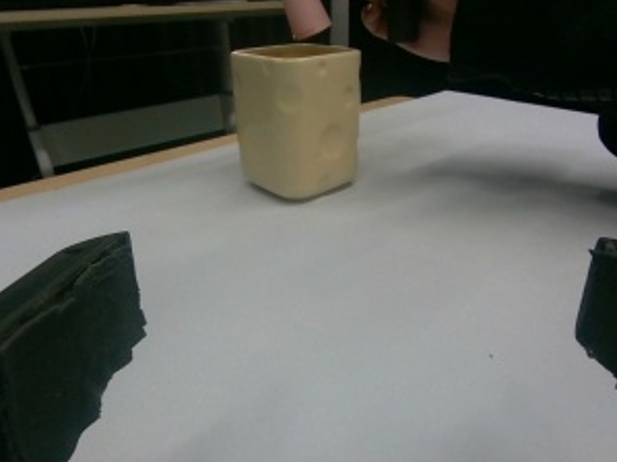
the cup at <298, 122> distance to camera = 0.337 m.
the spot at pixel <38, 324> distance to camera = 0.065 m.
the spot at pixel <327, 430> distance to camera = 0.178 m.
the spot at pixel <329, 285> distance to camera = 0.267 m.
